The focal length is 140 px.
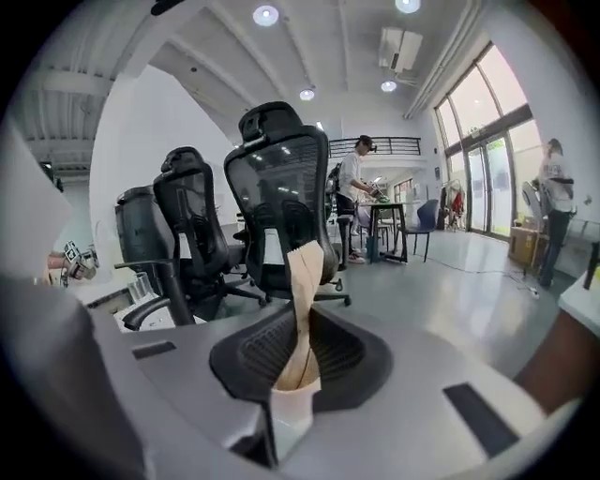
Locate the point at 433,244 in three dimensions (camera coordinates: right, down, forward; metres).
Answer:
(2.494, 0.141, 2.171)

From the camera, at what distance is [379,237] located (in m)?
1.876

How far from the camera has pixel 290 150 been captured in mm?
481

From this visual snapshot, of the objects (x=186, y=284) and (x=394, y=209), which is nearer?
(x=186, y=284)

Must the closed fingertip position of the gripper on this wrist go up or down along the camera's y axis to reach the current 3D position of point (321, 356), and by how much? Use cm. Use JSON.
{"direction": "down", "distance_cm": 3.7}

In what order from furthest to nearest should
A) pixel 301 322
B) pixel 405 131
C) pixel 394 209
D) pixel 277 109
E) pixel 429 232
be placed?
pixel 405 131, pixel 394 209, pixel 429 232, pixel 277 109, pixel 301 322

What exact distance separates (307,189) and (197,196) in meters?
0.624

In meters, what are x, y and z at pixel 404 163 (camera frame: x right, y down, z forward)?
(3.858, -2.822, 4.426)

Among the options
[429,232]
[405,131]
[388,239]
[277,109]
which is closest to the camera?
[277,109]

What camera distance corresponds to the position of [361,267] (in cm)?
165.4

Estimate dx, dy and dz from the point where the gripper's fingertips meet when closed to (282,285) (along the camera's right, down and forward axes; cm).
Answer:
(-8.8, 16.3, 50.0)

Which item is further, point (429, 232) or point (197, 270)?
point (429, 232)

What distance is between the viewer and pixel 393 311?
86.3 cm

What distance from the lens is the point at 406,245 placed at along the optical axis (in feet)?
5.105

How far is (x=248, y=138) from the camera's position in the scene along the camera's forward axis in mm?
468

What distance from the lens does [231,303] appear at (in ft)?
3.503

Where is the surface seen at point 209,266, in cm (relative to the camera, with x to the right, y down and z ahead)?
(-57.3, 18.1, 75.7)

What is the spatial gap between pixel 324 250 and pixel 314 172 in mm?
320

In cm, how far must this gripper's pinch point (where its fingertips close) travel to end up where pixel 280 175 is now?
53.7

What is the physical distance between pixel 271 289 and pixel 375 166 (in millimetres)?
5916

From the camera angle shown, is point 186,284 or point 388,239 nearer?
point 186,284

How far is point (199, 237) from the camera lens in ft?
2.492

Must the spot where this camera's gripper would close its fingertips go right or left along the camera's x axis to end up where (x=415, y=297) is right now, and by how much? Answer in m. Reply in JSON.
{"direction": "right", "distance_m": 0.951}

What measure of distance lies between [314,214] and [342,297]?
0.724m

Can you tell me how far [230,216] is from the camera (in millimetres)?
2903

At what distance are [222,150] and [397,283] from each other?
13.829 ft

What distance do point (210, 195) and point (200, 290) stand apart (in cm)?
82.5
